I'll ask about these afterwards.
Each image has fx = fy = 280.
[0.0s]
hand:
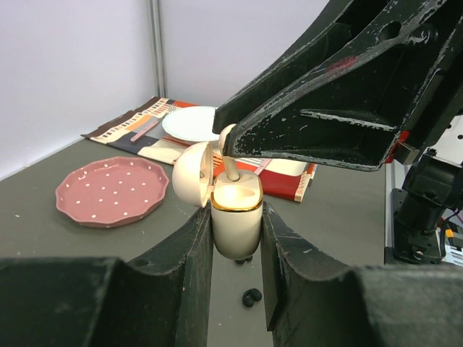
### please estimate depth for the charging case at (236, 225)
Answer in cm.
11.4 cm.

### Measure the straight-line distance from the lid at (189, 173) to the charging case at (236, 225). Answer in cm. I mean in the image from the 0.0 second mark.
2.8 cm.

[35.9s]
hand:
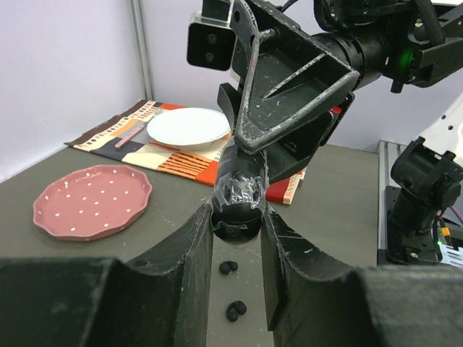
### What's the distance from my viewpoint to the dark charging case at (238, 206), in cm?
11.6 cm.

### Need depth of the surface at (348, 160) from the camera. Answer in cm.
66.8 cm.

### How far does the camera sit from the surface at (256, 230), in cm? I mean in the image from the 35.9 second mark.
12.5 cm.

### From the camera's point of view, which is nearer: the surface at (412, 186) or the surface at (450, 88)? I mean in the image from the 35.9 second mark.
The surface at (412, 186).

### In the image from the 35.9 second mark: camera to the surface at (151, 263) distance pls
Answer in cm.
7.4 cm.

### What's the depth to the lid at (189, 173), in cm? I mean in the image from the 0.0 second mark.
11.0 cm.

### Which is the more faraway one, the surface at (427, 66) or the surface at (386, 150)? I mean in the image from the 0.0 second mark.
The surface at (386, 150).

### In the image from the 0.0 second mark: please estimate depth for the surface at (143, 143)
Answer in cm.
69.5 cm.

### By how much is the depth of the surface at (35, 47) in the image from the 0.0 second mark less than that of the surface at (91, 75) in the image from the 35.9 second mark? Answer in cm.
16.5 cm.

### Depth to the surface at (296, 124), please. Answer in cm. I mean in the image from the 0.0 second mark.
13.1 cm.

